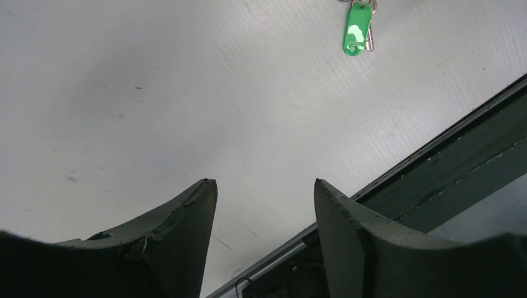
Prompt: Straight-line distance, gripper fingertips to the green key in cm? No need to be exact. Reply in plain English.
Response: 19 centimeters in a straight line.

